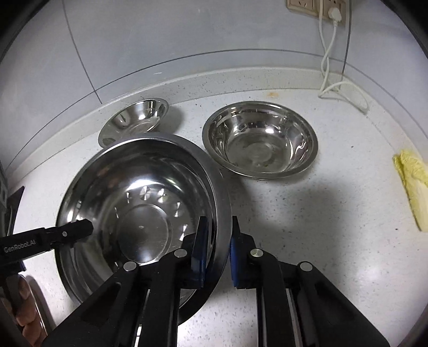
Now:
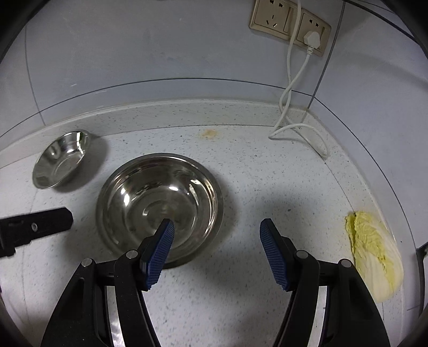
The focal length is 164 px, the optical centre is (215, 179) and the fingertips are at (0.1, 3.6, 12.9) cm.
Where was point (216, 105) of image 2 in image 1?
[272, 71]
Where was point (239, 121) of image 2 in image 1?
[292, 84]
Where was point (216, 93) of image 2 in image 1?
[270, 61]
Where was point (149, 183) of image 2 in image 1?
[248, 123]
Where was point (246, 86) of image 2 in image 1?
[293, 55]
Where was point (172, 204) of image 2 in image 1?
[269, 143]
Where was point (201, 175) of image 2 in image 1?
[292, 116]
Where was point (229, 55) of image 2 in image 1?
[275, 29]
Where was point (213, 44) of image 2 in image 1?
[261, 21]
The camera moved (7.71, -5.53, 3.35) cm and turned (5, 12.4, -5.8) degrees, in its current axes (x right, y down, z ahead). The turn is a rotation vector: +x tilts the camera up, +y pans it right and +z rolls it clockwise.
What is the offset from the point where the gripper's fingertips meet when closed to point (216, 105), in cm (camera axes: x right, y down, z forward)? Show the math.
Match in image 1: (272, 71)
Lens distortion: too large to triangulate
Depth by eye ≈ 28.1 cm
Right of the camera ≈ 0.1 cm
Down from the camera ≈ -13.8 cm
From the fingertips = (right, down, depth) - fingertips = (0.1, -13.8, 28.1) - (0.1, 3.6, 12.9) = (0.0, -17.4, 15.2) cm
If I closed now, would that point be between the fingertips? no
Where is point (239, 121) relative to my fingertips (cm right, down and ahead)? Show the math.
Match in image 1: (292, 84)
Lens distortion: too large to triangulate
Depth by eye ≈ 31.2 cm
Right of the camera ≈ 4.7 cm
Down from the camera ≈ -11.8 cm
From the fingertips = (right, down, depth) - fingertips = (4.7, -11.8, 31.2) - (0.1, 3.6, 12.9) = (4.6, -15.4, 18.3) cm
If I closed now, would that point be between the fingertips? no
